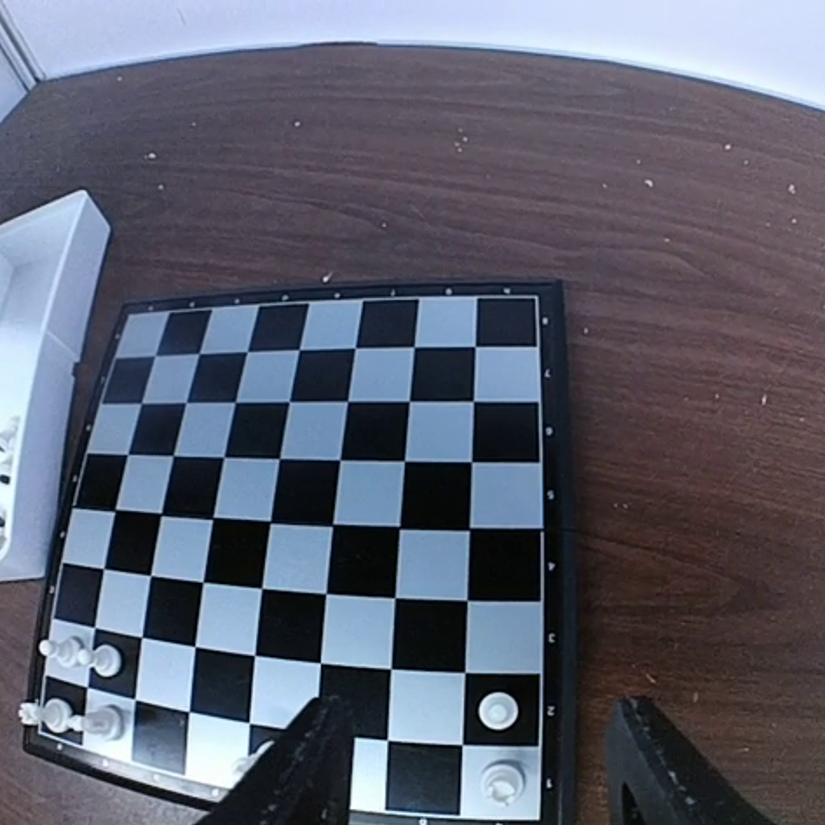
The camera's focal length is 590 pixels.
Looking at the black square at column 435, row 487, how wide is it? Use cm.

3 cm.

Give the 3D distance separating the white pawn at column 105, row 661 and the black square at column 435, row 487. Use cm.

19 cm.

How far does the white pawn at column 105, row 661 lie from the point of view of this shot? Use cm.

23 cm.

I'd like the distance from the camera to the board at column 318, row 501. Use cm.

27 cm.

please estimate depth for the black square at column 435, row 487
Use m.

0.27 m.

